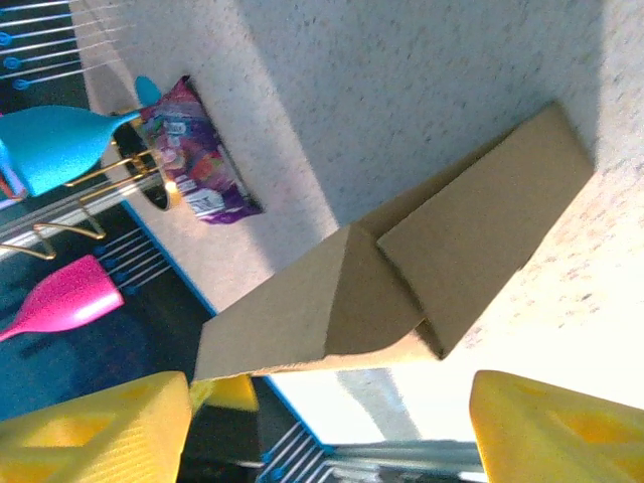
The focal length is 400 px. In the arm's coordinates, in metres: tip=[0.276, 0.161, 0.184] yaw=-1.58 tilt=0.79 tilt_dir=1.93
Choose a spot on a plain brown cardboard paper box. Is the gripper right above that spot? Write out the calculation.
Plain brown cardboard paper box: at (396, 286)
Going straight down, the gripper lands at: (424, 296)
Offset right in the picture ≈ -0.007 m
Offset up in the picture ≈ 0.002 m
Picture right, in the arm's axes = (cos(yaw), sin(yaw)) = (cos(-1.58), sin(-1.58)) = (-0.009, -1.000)
Picture up, in the arm's axes = (-sin(yaw), cos(yaw)) = (1.000, -0.009)
Move = offset right × picture right + offset up × picture up = -0.007 × (-0.009, -1.000) + 0.002 × (1.000, -0.009) = (0.002, 0.007) m
Goal = tip + move = (0.276, 0.161) + (0.002, 0.007) = (0.278, 0.168) m
Distance to move = √(0.002² + 0.007²) = 0.007 m
Lined up (within 0.02 m)? 0.007 < 0.02, so yes
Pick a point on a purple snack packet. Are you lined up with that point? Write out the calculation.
Purple snack packet: at (179, 133)
Going straight down, the gripper lands at: (424, 296)
Offset right in the picture ≈ -0.337 m
Offset up in the picture ≈ -0.088 m (measured in the arm's xy plane; from this camera angle, the point appears above the landing spot)
Picture right, in the arm's axes = (cos(yaw), sin(yaw)) = (cos(-1.58), sin(-1.58)) = (-0.009, -1.000)
Picture up, in the arm's axes = (-sin(yaw), cos(yaw)) = (1.000, -0.009)
Move = offset right × picture right + offset up × picture up = -0.337 × (-0.009, -1.000) + (-0.088) × (1.000, -0.009) = (-0.085, 0.338) m
Goal = tip + move = (0.276, 0.161) + (-0.085, 0.338) = (0.191, 0.499) m
Distance to move = √((-0.085)² + 0.338²) = 0.349 m
Lined up (within 0.02 m)? 0.349 ≥ 0.02, so no
